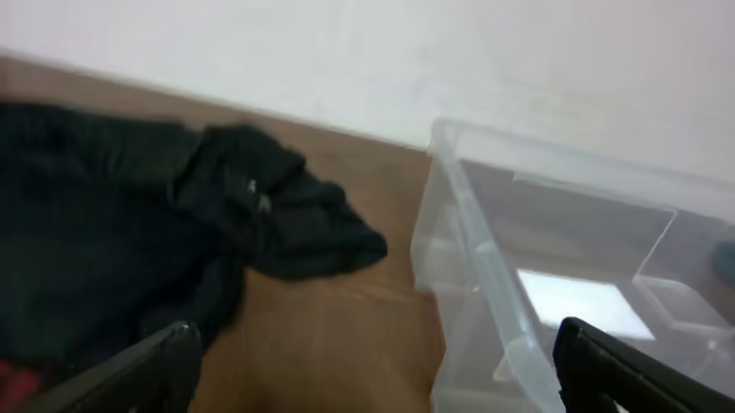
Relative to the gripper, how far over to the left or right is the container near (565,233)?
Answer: Right: 21.5 centimeters.
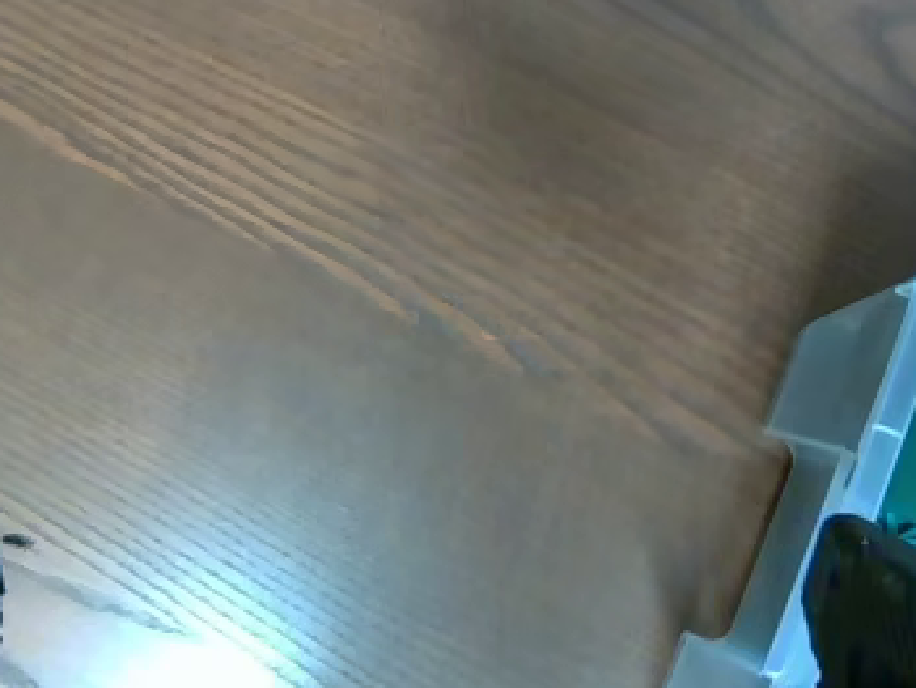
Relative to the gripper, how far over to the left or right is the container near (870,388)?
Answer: Right: 17.7 centimeters.
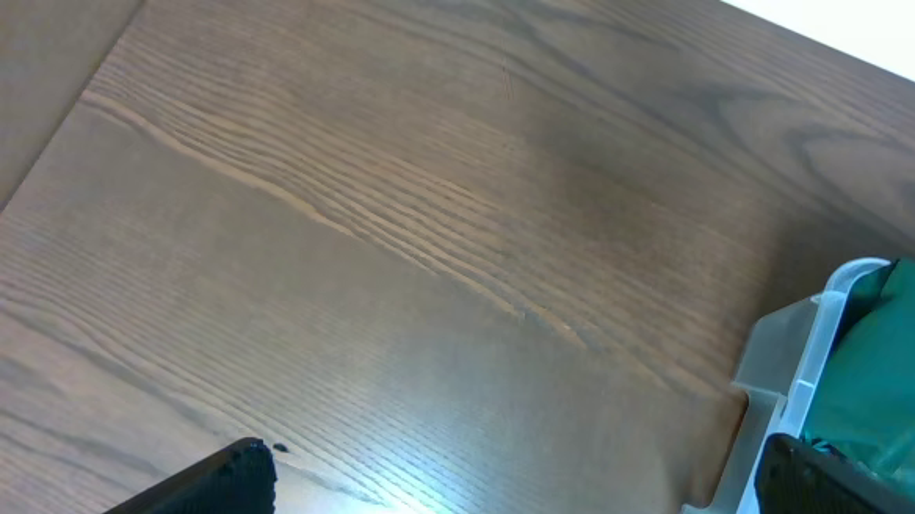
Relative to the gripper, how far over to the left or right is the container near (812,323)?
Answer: Right: 18.4 centimeters.
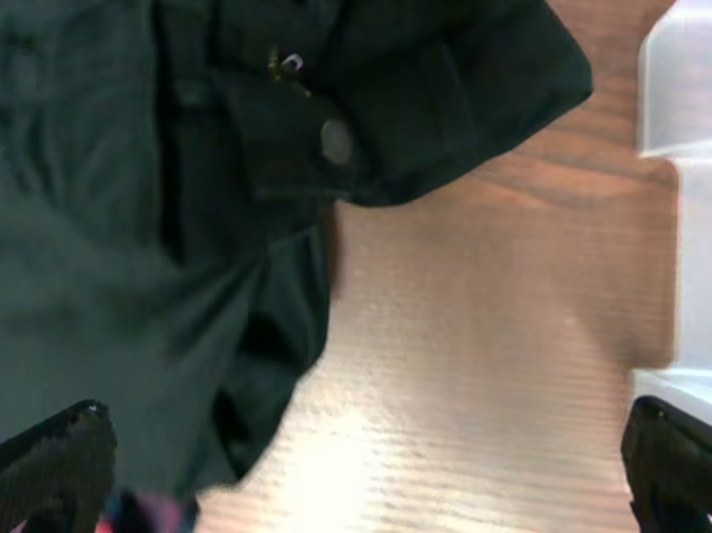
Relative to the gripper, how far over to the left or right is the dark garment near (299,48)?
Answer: Left: 2.1 centimeters.
